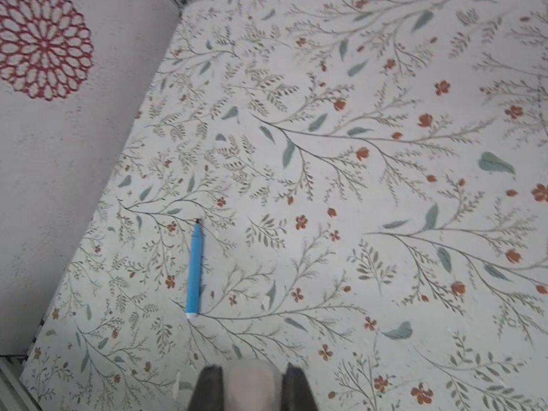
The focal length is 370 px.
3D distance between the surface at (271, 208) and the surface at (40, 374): 46 cm
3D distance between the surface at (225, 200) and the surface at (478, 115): 32 cm
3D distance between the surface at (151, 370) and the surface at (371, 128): 40 cm
